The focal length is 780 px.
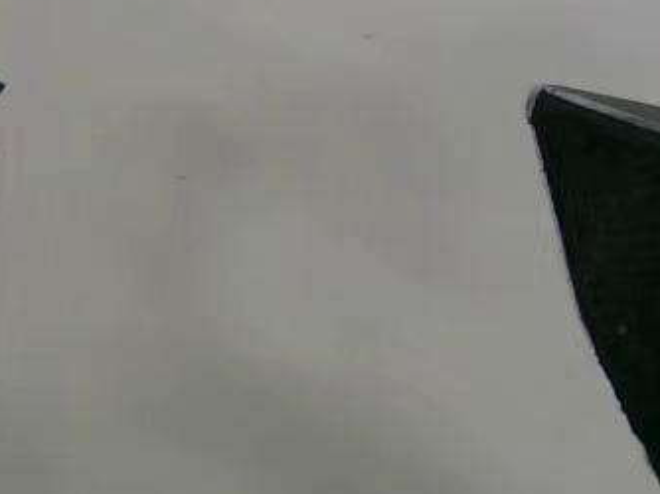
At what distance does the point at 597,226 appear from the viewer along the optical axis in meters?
0.088

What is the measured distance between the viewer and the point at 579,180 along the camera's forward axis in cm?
9.2

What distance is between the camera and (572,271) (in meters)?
0.096

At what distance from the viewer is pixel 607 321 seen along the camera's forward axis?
0.088 m

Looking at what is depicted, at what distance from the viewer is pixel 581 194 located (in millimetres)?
92

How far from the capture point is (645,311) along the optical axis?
0.262 feet
